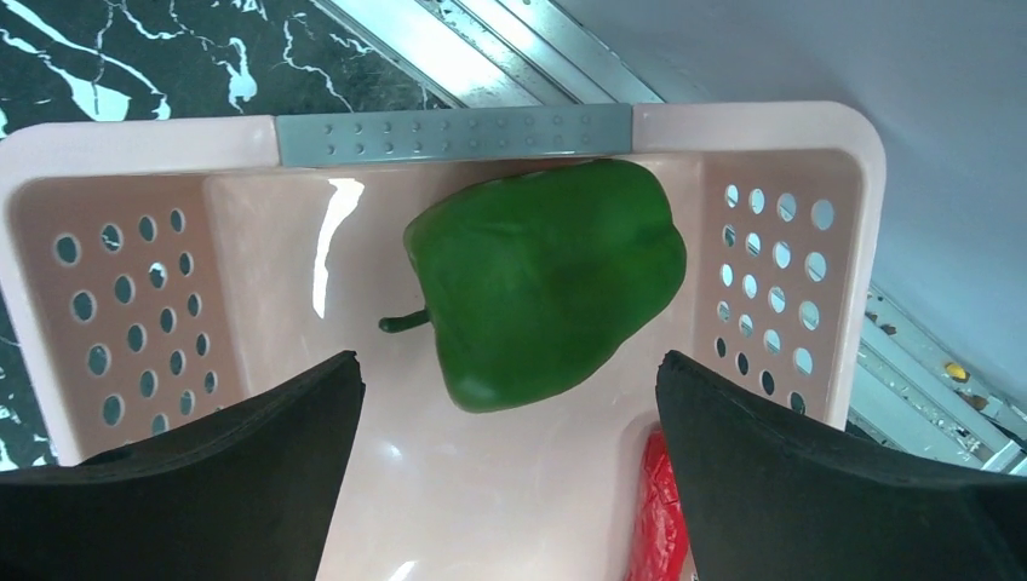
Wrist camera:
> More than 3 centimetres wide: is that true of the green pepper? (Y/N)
Y
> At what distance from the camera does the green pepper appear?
Approx. 14.8 centimetres
